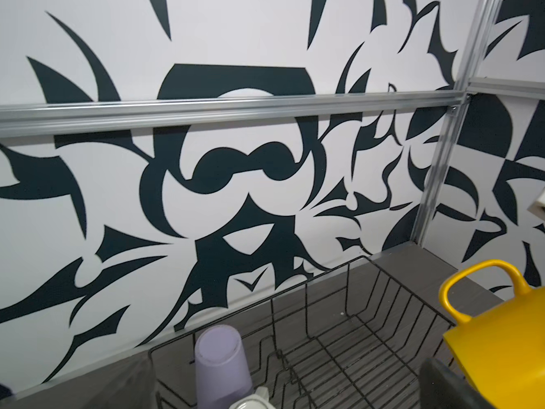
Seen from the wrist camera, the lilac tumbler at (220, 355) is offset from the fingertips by 7.6 cm left.
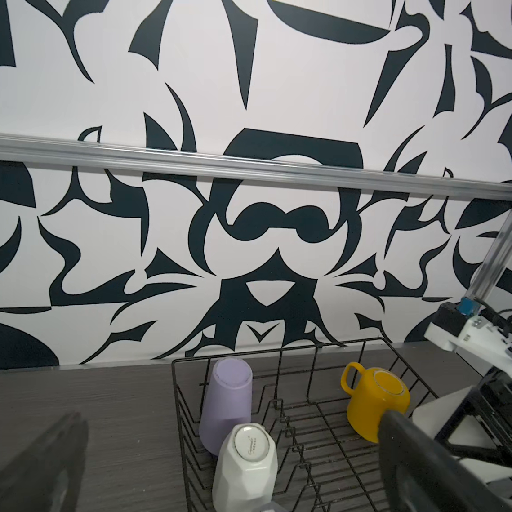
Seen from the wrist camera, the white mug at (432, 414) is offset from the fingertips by 23.7 cm right.
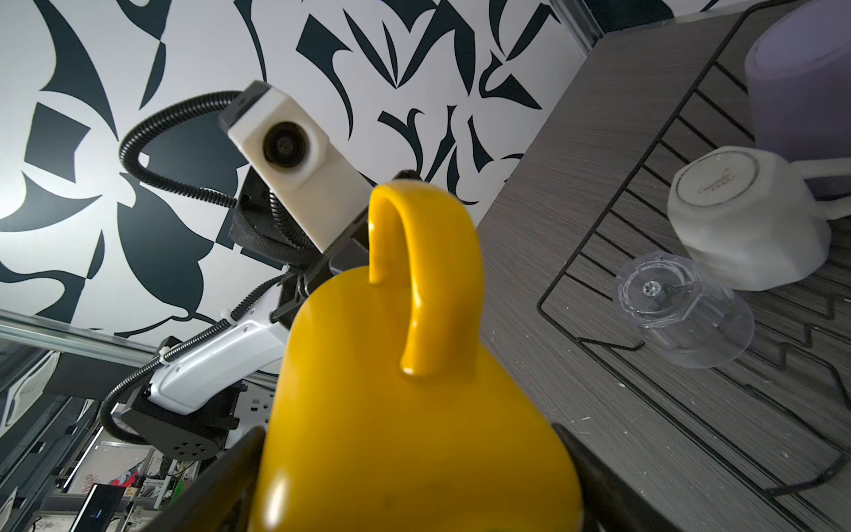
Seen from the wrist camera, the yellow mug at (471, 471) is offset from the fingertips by 1.2 cm right.
